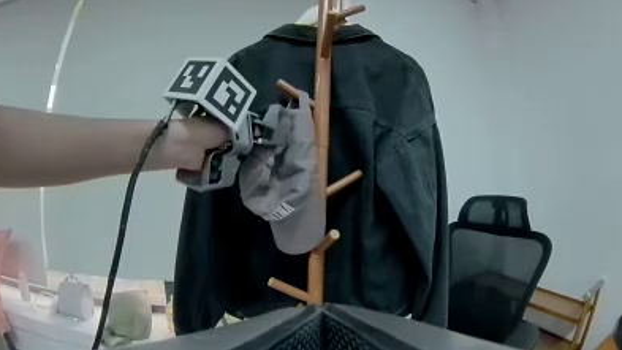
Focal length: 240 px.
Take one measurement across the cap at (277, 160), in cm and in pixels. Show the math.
Actual size ≈ 27.3 cm
Endpoints: (270, 108), (291, 254)
Size in pixels = √((291 - 270)² + (254 - 108)²) = 148 px
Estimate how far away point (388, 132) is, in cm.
46.1
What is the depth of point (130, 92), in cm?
108.9
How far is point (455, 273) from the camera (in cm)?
109.8
